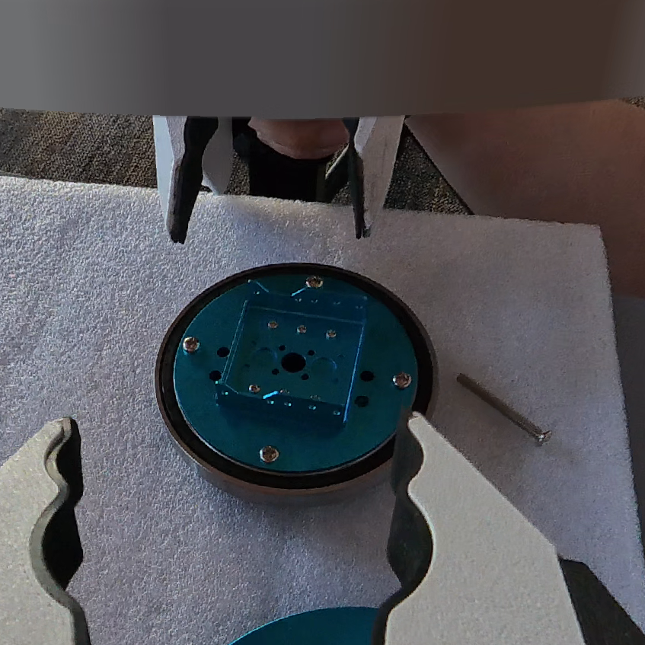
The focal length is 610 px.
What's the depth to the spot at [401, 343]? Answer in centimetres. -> 21.5
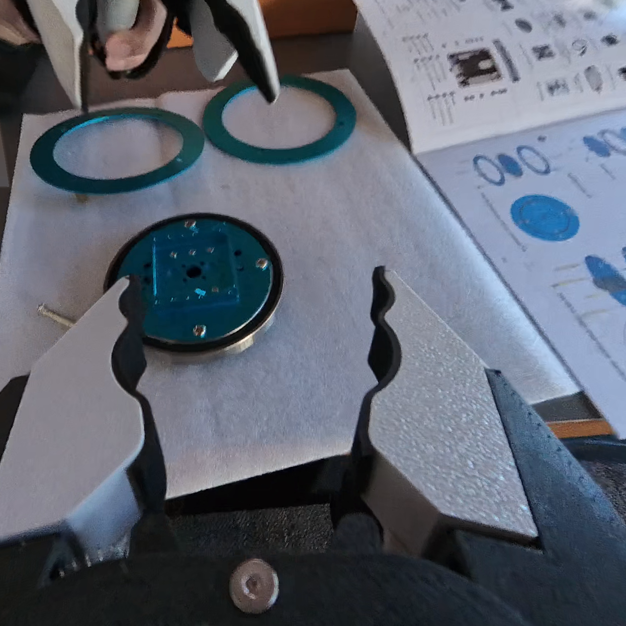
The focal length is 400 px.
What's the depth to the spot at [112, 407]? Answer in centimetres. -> 7.6
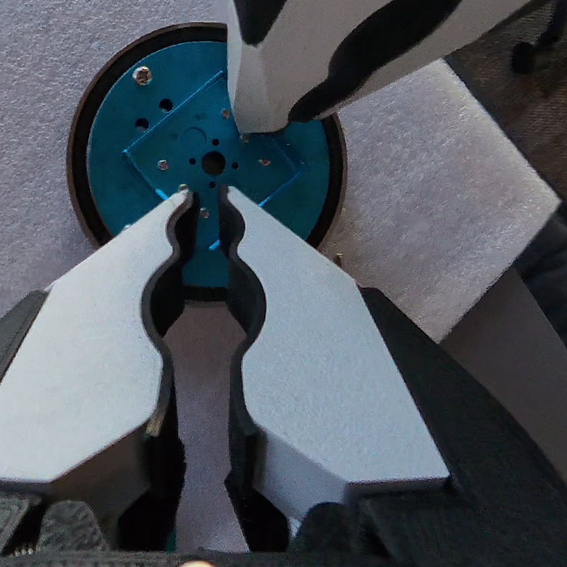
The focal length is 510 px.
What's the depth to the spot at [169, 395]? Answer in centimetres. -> 7.7
